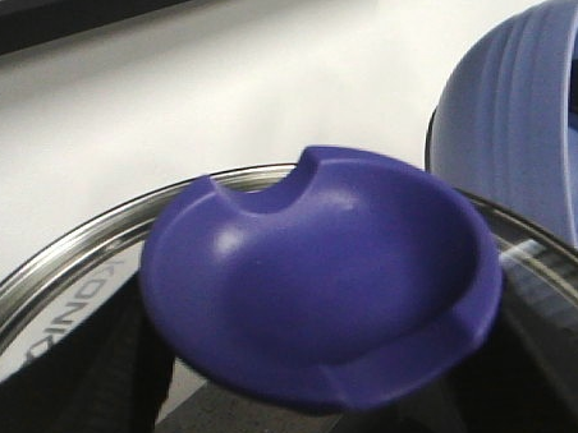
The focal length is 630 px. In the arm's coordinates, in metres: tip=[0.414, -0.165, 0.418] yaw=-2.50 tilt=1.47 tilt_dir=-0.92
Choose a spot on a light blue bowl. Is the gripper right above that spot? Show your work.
Light blue bowl: at (507, 141)
Spot straight below the gripper: (316, 306)
Gap right in the picture ≈ 0.070 m
Gap up in the picture ≈ 0.122 m
Picture right, in the arm's axes = (cos(yaw), sin(yaw)) = (cos(-2.50), sin(-2.50)) = (-0.801, -0.598)
Picture up, in the arm's axes = (-sin(yaw), cos(yaw)) = (0.598, -0.801)
Move = gap right · picture right + gap up · picture up = 0.070 · (-0.801, -0.598) + 0.122 · (0.598, -0.801) = (0.017, -0.140) m
Target = tip + move = (0.414, -0.165) + (0.017, -0.140) = (0.431, -0.305) m
Length of the move = √(0.017² + (-0.140)²) = 0.141 m
Lined up (within 0.02 m)? 0.141 ≥ 0.02, so no
